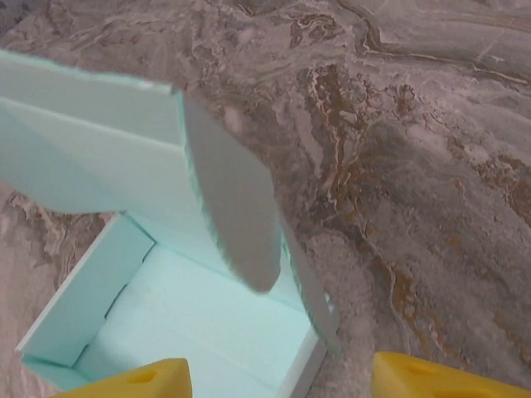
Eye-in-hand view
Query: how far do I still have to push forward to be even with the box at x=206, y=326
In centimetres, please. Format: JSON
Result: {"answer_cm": 11.6}
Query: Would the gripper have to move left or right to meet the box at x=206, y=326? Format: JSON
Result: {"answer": "left"}
